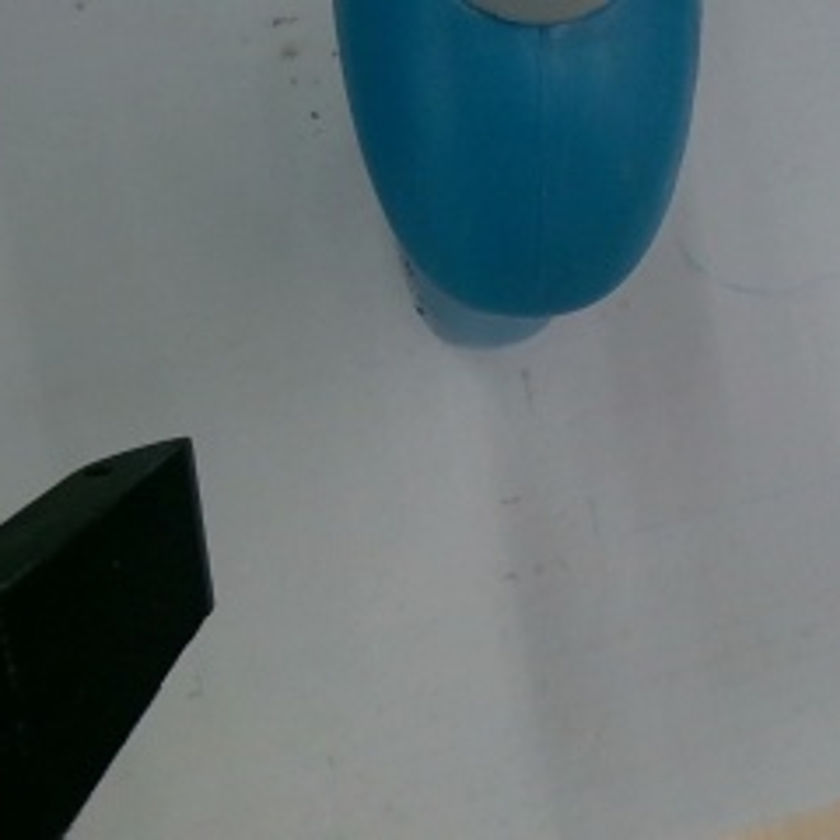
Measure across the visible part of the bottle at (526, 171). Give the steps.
Real size ≈ 4.6 cm
Edge pixels: (369, 171), (677, 171)
Size in pixels = 677 - 369 = 308 px
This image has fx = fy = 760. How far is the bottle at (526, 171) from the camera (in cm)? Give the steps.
Distance = focal length × real size / size in pixels = 760 × 4.6 / 308 = 11.4 cm
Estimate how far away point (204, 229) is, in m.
0.254
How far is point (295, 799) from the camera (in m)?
0.266
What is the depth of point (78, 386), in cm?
25.3
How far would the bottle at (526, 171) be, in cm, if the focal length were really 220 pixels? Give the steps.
Distance = focal length × real size / size in pixels = 220 × 4.6 / 308 = 3.3 cm
